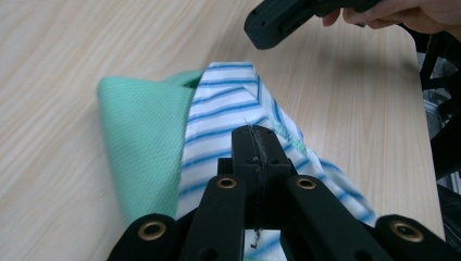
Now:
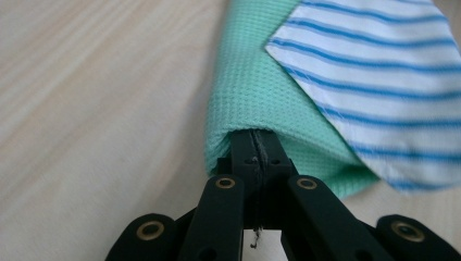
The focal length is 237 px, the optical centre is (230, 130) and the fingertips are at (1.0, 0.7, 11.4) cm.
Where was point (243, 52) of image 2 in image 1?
[138, 201]
